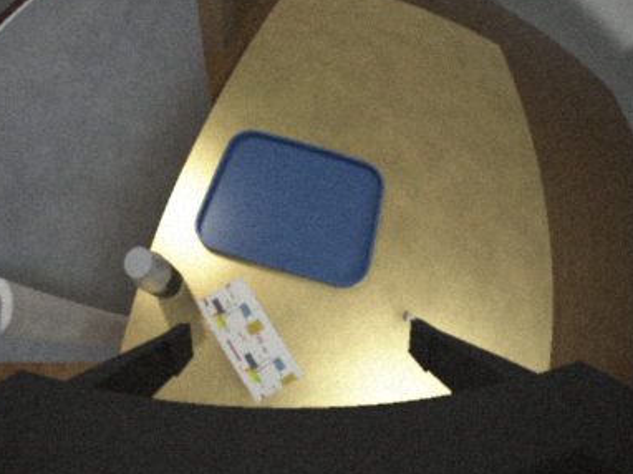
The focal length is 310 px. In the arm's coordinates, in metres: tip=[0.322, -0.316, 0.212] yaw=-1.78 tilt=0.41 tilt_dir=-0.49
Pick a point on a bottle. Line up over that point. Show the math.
Bottle: at (154, 274)
Going straight down, the gripper lands at: (280, 343)
Error right in the image ≈ -0.127 m
Error up in the image ≈ 0.062 m
Image right, in the arm's axes = (cos(yaw), sin(yaw)) = (cos(-1.78), sin(-1.78)) = (-0.208, -0.978)
Image up, in the arm's axes = (-sin(yaw), cos(yaw)) = (0.978, -0.208)
Move = error right × image right + error up × image up = -0.127 × (-0.208, -0.978) + 0.062 × (0.978, -0.208) = (0.087, 0.111) m
Target = tip + move = (0.322, -0.316) + (0.087, 0.111) = (0.409, -0.205) m
Length of the move = √(0.087² + 0.111²) = 0.141 m
Lined up to begin with (within 0.02 m)? 0.141 ≥ 0.02, so no
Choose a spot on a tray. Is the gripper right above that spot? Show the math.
Tray: at (292, 209)
Going straight down, the gripper lands at: (280, 343)
Error right in the image ≈ 0.018 m
Error up in the image ≈ 0.174 m
Image right, in the arm's axes = (cos(yaw), sin(yaw)) = (cos(-1.78), sin(-1.78)) = (-0.208, -0.978)
Image up, in the arm's axes = (-sin(yaw), cos(yaw)) = (0.978, -0.208)
Move = error right × image right + error up × image up = 0.018 × (-0.208, -0.978) + 0.174 × (0.978, -0.208) = (0.166, -0.054) m
Target = tip + move = (0.322, -0.316) + (0.166, -0.054) = (0.488, -0.370) m
Length of the move = √(0.166² + (-0.054)²) = 0.175 m
Lined up (within 0.02 m)? 0.175 ≥ 0.02, so no
